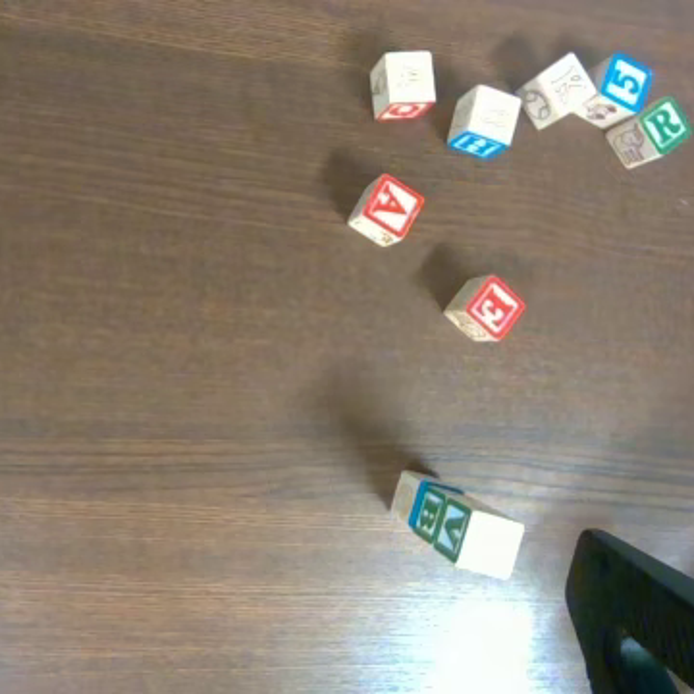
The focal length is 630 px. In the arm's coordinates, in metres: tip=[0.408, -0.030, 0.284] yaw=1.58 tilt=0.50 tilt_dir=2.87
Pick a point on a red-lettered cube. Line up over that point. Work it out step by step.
Red-lettered cube: pixel (486, 307)
Where the gripper would land: (194, 412)
Offset right in the image ~ 0.176 m
Offset up in the image ~ 0.065 m
Image right, in the arm's axes = (cos(yaw), sin(yaw)) = (cos(1.58), sin(1.58)) = (-0.009, 1.000)
Image up, in the arm's axes = (-sin(yaw), cos(yaw)) = (-1.000, -0.009)
Move = offset right * image right + offset up * image up = 0.176 * (-0.009, 1.000) + 0.065 * (-1.000, -0.009) = (-0.067, 0.175) m
Goal = tip + move = (0.408, -0.030) + (-0.067, 0.175) = (0.341, 0.145) m
Length of the move = sqrt((-0.067)**2 + 0.175**2) = 0.187 m
Lined up before the move (within 0.02 m)? 0.187 >= 0.02, so no
